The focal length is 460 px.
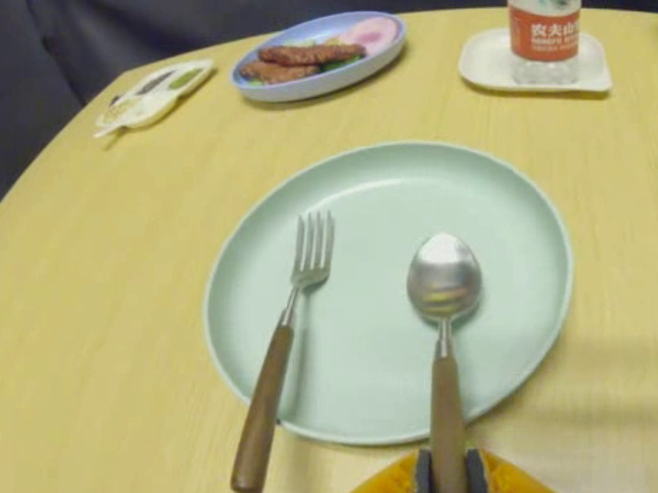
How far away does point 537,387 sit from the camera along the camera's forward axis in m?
0.195

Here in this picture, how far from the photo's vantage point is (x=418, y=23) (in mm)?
541

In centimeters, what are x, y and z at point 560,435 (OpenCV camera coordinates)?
(10.1, 10.2, 17.4)

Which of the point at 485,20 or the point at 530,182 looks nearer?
the point at 530,182

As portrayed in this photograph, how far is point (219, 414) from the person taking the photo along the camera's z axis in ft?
0.811

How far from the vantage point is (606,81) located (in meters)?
0.328

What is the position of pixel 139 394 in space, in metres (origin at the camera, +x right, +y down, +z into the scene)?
(-0.135, 0.109, 0.276)

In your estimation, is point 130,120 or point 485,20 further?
point 130,120

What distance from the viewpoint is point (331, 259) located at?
29.2 centimetres

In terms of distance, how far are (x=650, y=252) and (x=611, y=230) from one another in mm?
30

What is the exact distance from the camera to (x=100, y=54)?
0.896m

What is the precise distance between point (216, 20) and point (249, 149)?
54.9 centimetres

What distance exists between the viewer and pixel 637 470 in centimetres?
14.7

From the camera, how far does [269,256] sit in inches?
12.08

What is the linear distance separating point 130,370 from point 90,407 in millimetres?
52

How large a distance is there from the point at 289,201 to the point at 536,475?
9.75 inches

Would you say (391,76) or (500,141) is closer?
(500,141)

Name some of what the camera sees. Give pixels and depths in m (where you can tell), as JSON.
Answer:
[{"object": "small white tray", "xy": [492, 67], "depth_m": 0.402}, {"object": "spoon", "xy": [445, 347]}, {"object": "pale green plate", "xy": [515, 220], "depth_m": 0.257}]
